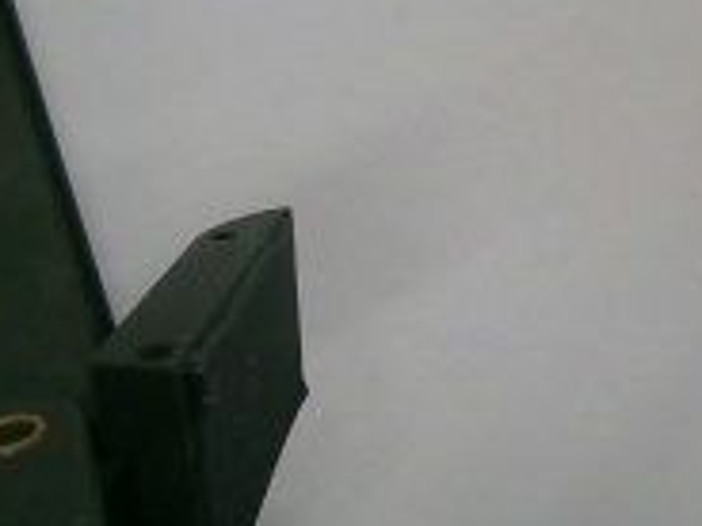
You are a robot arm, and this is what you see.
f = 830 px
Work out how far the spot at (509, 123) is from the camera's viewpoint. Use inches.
The depth is 7.7 inches.
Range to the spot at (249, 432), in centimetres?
Its depth is about 8.7 centimetres.
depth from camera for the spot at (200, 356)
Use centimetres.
Its depth is about 7.4 centimetres.
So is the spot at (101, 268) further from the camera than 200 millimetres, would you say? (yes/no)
no
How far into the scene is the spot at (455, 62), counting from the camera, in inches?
Depth: 7.8 inches.
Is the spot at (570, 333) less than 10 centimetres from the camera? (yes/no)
no
